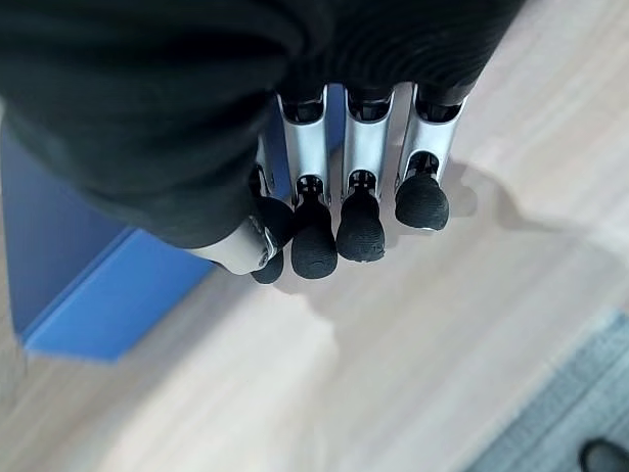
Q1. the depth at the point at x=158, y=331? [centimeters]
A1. 20.4

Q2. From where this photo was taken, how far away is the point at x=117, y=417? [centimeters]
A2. 18.9

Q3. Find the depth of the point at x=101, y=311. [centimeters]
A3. 17.0

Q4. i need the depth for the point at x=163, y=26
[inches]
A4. 1.7

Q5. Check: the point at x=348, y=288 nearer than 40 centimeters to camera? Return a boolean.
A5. True

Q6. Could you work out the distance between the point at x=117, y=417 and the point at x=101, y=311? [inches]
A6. 2.9

